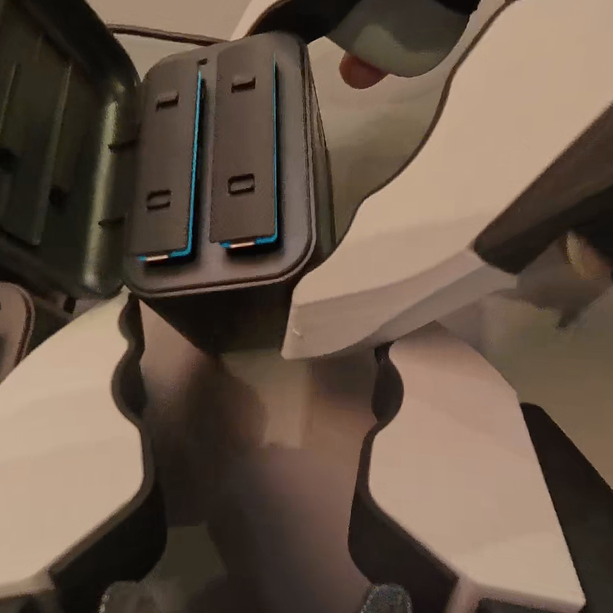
Q1. distance from camera to the point at <396, 430> in m? Digits only.
A1. 0.084

Q2. Do you think the point at <64, 439> or the point at <228, 130> is closer to the camera?
A2. point at <64, 439>

Q3. In this picture, how far from the camera is the point at <93, 370> in m? Digits only.
A3. 0.092

Q4. Tell me which of the point at <611, 564> and the point at <338, 280> is more distant from the lens.
A4. point at <338, 280>

Q5. In the actual world, the point at <338, 280> is how far from the point at <611, 564> in m? Digits only.
A5. 0.062

